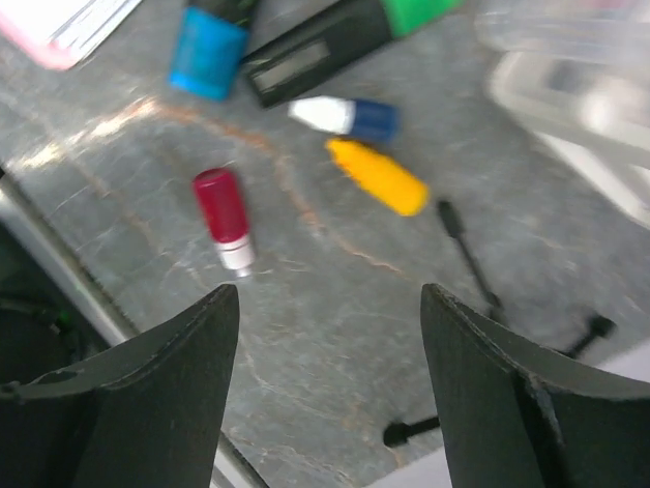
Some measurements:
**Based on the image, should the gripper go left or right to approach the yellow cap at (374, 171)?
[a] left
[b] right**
b

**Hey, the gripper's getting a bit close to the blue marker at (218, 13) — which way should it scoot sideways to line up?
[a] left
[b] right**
a

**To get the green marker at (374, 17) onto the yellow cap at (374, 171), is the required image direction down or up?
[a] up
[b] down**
b

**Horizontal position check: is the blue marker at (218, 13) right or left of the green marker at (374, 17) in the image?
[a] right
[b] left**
b

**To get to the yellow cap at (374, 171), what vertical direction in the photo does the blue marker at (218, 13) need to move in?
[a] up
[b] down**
b

